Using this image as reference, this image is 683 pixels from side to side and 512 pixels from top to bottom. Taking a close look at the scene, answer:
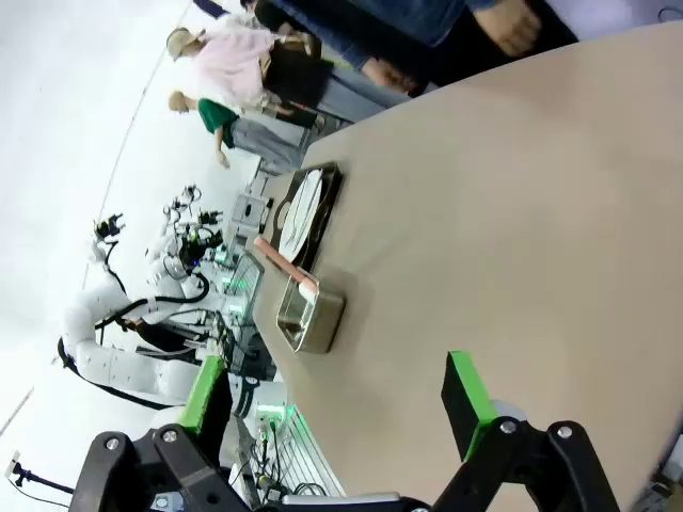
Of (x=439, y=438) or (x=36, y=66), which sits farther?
(x=36, y=66)

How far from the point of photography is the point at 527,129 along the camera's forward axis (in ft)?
1.217

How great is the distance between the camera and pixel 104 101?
157.47 inches

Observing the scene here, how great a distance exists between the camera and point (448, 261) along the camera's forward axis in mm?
436

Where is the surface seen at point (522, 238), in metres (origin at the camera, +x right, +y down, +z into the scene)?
(0.171, -0.023, 0.342)

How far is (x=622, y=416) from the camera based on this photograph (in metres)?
0.200

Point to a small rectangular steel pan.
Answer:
(310, 315)

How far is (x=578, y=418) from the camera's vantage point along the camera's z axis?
9.14 inches

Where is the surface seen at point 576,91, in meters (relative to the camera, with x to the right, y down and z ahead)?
(0.235, -0.172, 0.313)

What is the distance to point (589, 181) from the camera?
0.932 feet

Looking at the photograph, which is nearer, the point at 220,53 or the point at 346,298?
the point at 346,298

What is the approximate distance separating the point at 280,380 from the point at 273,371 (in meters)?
1.131

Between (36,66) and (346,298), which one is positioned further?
(36,66)

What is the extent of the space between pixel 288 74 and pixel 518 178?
1.951 meters

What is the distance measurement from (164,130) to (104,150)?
84.1 cm

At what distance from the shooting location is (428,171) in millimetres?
534

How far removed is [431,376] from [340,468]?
21.6cm

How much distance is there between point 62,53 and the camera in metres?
3.660
